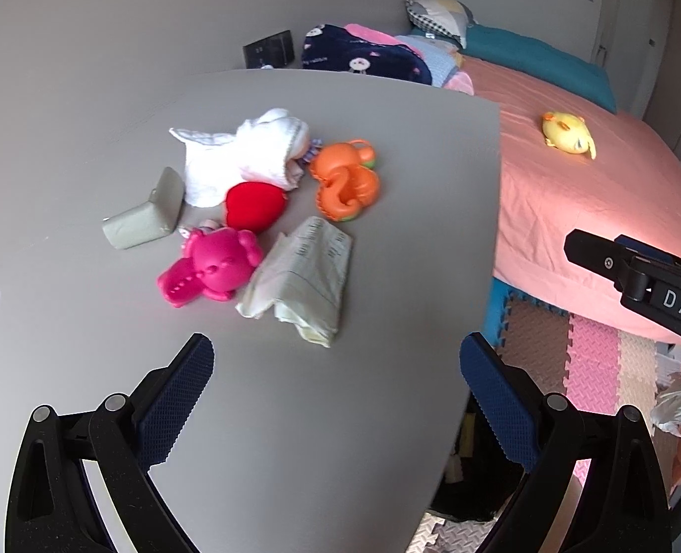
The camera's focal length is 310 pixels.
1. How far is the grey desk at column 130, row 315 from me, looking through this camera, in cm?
Somewhere near 17.8 cm.
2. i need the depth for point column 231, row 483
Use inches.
Maybe 4.8 in.
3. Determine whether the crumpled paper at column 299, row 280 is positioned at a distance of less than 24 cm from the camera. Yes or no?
Yes
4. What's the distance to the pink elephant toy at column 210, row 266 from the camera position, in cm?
It's roughly 15.7 cm from the lens.
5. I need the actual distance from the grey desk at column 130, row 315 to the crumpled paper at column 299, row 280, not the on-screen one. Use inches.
Approximately 5.1 in.
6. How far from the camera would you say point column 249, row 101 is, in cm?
Approximately 36.2 cm.
